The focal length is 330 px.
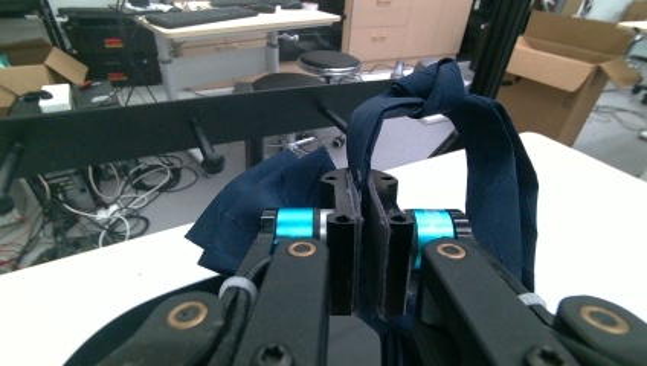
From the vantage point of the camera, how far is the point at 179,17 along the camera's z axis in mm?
1223

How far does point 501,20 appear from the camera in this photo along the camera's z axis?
1.172 metres

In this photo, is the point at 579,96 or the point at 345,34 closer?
the point at 579,96

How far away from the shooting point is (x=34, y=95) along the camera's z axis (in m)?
1.243

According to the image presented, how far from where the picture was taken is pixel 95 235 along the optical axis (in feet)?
3.912

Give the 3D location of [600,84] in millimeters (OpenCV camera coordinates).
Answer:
(1415, -505, 1680)

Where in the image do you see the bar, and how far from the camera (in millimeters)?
[153, 127], 144 millimeters

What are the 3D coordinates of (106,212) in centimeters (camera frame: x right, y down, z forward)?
(-84.2, 11.4, 127.3)

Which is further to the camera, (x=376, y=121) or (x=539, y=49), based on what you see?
(x=539, y=49)

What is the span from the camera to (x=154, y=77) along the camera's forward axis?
2.452 m

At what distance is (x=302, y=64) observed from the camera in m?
1.602

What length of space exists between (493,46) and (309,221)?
1406mm

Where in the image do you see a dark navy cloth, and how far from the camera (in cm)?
[478, 160], 11.2 cm

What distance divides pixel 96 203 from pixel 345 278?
1.489 meters

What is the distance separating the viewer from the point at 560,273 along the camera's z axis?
13.13 inches

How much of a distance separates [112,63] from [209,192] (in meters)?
1.513

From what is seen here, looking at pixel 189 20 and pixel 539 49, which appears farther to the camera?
pixel 539 49

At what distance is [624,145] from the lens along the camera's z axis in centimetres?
223.9

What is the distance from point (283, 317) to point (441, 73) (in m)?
0.083
